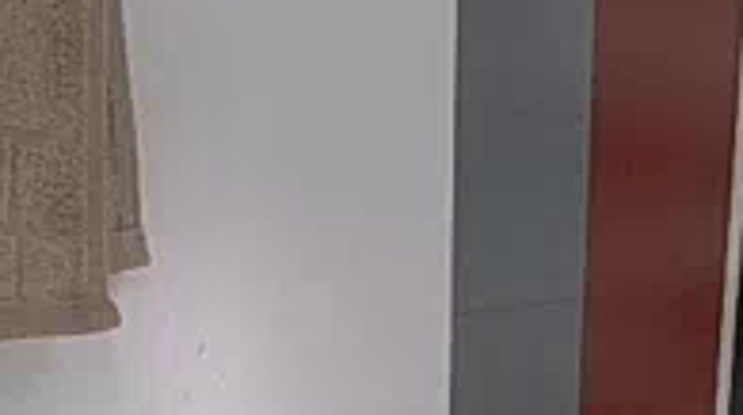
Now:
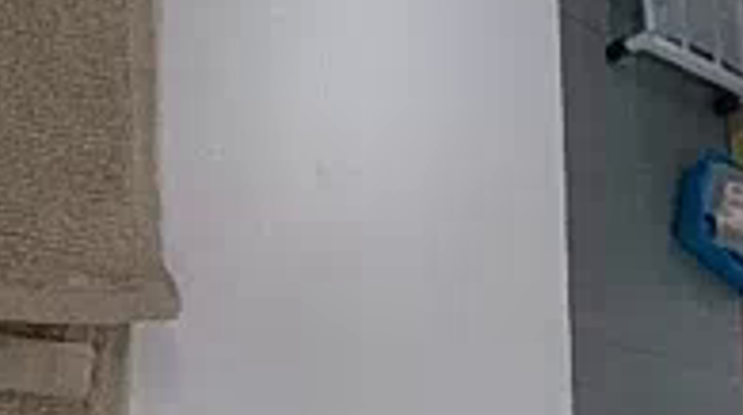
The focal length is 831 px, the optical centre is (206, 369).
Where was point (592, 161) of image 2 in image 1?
out of view
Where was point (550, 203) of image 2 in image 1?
out of view
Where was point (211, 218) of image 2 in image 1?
out of view
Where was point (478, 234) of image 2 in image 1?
out of view
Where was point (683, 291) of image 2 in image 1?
out of view
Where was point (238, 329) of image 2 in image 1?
out of view
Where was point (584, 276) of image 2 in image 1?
out of view
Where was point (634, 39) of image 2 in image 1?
out of view
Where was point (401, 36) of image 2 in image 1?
out of view
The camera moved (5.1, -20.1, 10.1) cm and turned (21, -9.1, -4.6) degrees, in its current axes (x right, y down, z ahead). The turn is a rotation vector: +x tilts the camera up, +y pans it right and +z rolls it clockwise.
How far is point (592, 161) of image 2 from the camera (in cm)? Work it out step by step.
Match in image 1: out of view, so can't triangulate
Estimated depth ≈ 168.0 cm
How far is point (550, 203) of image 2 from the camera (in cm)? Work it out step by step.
Match in image 1: out of view, so can't triangulate
Estimated depth ≈ 36.2 cm
